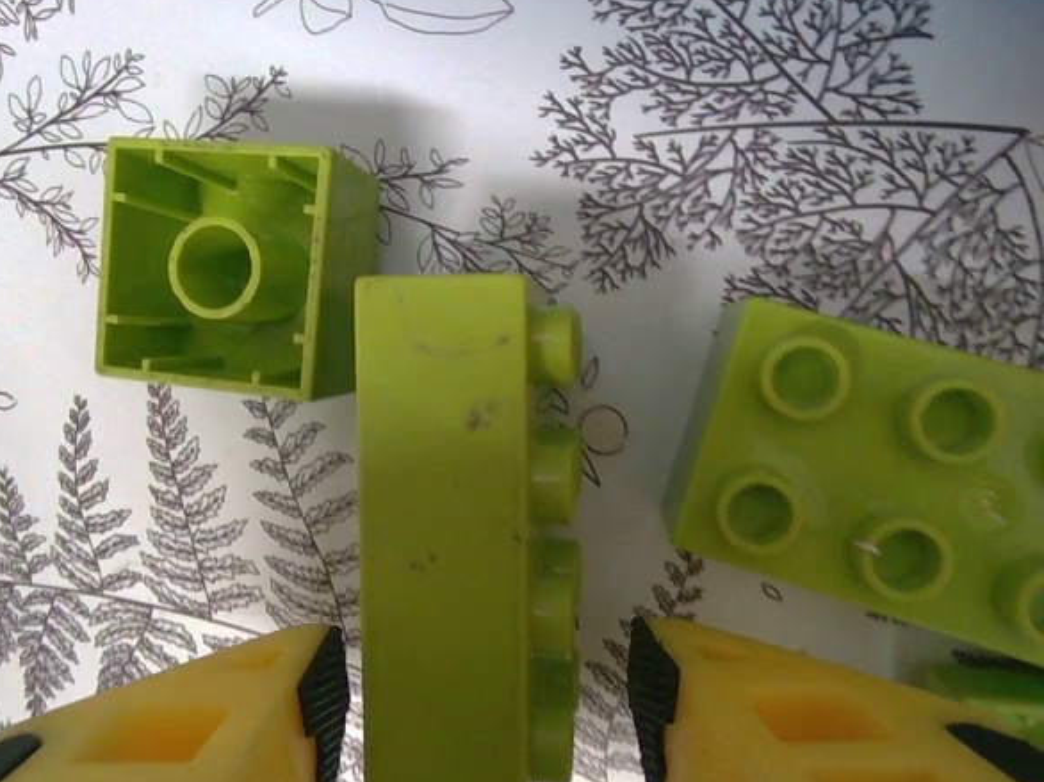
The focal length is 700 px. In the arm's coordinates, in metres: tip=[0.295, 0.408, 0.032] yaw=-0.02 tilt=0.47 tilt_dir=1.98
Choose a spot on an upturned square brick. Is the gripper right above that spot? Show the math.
Upturned square brick: pixel (225, 273)
Going straight down, the gripper lands at: (487, 652)
Offset right in the picture: about -0.037 m
Offset up in the picture: about 0.052 m
Picture right, in the arm's axes = (cos(yaw), sin(yaw)) = (cos(-0.02), sin(-0.02)) = (1.000, -0.020)
Picture up, in the arm's axes = (-sin(yaw), cos(yaw)) = (0.020, 1.000)
Move = offset right * picture right + offset up * picture up = -0.037 * (1.000, -0.020) + 0.052 * (0.020, 1.000) = (-0.036, 0.053) m
Target = tip + move = (0.295, 0.408) + (-0.036, 0.053) = (0.259, 0.461) m
Length of the move = sqrt((-0.036)^2 + 0.053^2) = 0.064 m
Lined up (within 0.02 m)? 0.064 >= 0.02, so no
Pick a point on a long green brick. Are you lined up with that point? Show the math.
Long green brick: pixel (448, 531)
Going straight down, the gripper lands at: (487, 652)
Offset right in the picture: about -0.001 m
Offset up in the picture: about 0.020 m
Picture right, in the arm's axes = (cos(yaw), sin(yaw)) = (cos(-0.02), sin(-0.02)) = (1.000, -0.020)
Picture up, in the arm's axes = (-sin(yaw), cos(yaw)) = (0.020, 1.000)
Move = offset right * picture right + offset up * picture up = -0.001 * (1.000, -0.020) + 0.020 * (0.020, 1.000) = (-0.001, 0.020) m
Target = tip + move = (0.295, 0.408) + (-0.001, 0.020) = (0.294, 0.428) m
Length of the move = sqrt((-0.001)^2 + 0.020^2) = 0.02002 m
Lined up (within 0.02 m)? 0.02002 >= 0.02, so no
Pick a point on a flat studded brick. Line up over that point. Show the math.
Flat studded brick: pixel (857, 487)
Going straight down, the gripper lands at: (487, 652)
Offset right in the picture: about 0.045 m
Offset up in the picture: about 0.023 m
Picture right, in the arm's axes = (cos(yaw), sin(yaw)) = (cos(-0.02), sin(-0.02)) = (1.000, -0.020)
Picture up, in the arm's axes = (-sin(yaw), cos(yaw)) = (0.020, 1.000)
Move = offset right * picture right + offset up * picture up = 0.045 * (1.000, -0.020) + 0.023 * (0.020, 1.000) = (0.045, 0.022) m
Target = tip + move = (0.295, 0.408) + (0.045, 0.022) = (0.340, 0.430) m
Length of the move = sqrt(0.045^2 + 0.022^2) = 0.050 m
Already lined up (within 0.02 m)? 0.050 >= 0.02, so no
